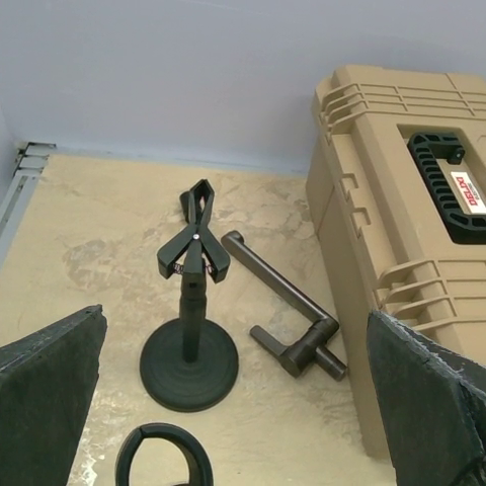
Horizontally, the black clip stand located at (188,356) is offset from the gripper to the left.
